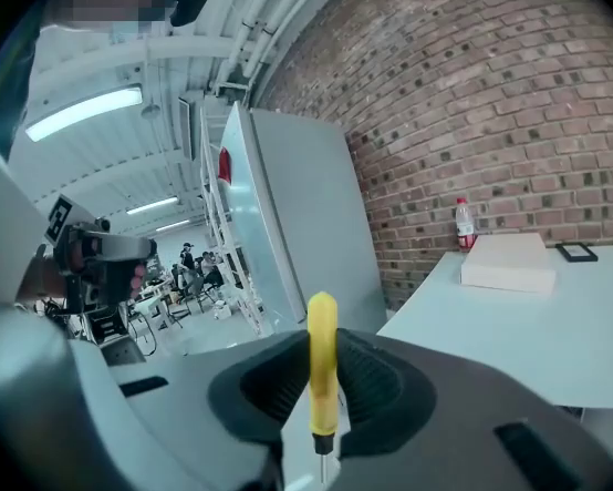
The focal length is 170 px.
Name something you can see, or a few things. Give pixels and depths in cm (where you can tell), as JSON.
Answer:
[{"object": "flat box", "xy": [509, 265]}, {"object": "screwdriver", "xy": [322, 357], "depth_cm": 10.0}, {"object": "bottle", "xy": [464, 225], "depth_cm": 46.3}]

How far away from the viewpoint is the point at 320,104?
909 millimetres

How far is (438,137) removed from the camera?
0.49 meters

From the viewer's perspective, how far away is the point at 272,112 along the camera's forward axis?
0.57 m

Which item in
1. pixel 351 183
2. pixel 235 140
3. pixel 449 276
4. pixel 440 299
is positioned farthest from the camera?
pixel 351 183

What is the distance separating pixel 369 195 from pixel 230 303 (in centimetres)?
258.4

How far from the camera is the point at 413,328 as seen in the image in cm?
31.1

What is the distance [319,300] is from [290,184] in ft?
1.84

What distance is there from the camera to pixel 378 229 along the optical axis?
2.845ft

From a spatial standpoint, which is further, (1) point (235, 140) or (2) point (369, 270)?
(2) point (369, 270)

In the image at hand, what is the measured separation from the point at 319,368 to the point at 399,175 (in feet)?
2.73

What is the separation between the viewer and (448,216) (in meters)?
0.55

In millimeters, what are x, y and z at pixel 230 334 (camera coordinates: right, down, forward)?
(-1020, 1155, 1980)

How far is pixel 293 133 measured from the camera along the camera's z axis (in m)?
0.62

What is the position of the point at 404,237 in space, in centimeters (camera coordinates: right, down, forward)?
(48.6, -4.1, 75.2)

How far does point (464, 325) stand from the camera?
24.3 centimetres

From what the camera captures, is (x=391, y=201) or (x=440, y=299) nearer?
(x=440, y=299)

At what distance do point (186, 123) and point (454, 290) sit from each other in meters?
2.61
